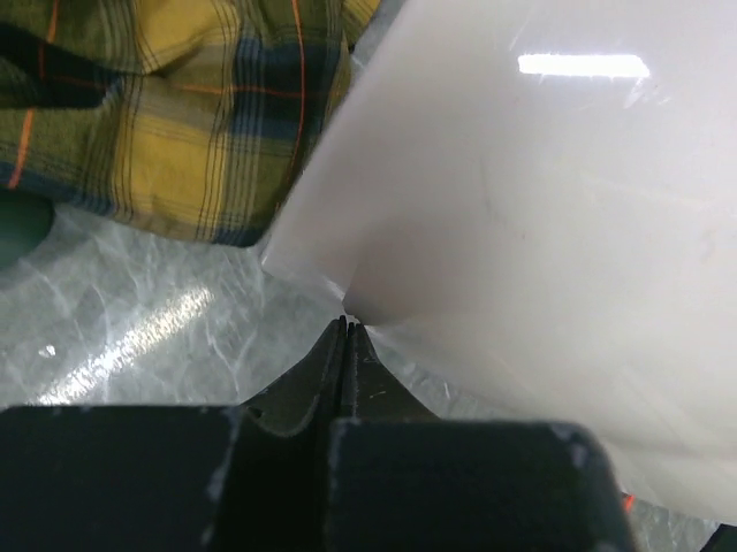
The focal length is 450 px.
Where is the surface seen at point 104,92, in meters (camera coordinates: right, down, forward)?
(-0.124, -0.088, 0.211)

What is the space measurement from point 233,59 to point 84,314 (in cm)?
16.3

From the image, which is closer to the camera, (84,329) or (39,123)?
(39,123)

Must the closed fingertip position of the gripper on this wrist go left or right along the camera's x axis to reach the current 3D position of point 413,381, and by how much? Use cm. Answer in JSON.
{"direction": "right", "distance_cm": 3.8}

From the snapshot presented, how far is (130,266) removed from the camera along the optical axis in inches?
10.24

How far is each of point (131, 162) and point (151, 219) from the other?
2.9 centimetres

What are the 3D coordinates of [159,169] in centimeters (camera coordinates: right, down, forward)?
(-10.5, -5.6, 22.7)

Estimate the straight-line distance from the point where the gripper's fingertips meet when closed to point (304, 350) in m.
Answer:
0.143

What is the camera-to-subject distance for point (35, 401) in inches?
9.65

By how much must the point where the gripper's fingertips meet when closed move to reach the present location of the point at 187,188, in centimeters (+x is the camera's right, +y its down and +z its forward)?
(-8.9, -6.6, 8.7)

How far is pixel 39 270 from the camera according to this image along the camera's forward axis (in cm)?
24.8

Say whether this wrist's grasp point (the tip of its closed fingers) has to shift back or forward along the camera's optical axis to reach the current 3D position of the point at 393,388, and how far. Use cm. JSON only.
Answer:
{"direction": "back", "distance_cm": 5.9}

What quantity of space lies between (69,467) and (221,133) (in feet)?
0.766

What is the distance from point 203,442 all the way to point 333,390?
0.196ft

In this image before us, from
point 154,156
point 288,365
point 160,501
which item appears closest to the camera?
point 160,501

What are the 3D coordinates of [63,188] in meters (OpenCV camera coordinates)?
(-0.124, -0.037, 0.182)

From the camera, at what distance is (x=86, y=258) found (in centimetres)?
25.4

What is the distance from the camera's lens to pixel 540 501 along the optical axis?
30 millimetres

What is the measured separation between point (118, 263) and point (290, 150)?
120 millimetres

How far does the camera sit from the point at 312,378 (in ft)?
0.311

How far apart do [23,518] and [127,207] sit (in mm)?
208

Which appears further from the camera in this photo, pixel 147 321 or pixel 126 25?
pixel 147 321

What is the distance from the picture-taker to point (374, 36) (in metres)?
0.302

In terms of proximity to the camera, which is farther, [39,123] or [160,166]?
[160,166]

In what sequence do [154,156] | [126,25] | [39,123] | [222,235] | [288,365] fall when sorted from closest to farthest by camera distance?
[39,123] < [126,25] < [154,156] < [222,235] < [288,365]

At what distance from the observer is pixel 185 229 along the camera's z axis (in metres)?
0.239

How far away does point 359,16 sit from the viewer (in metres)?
0.285
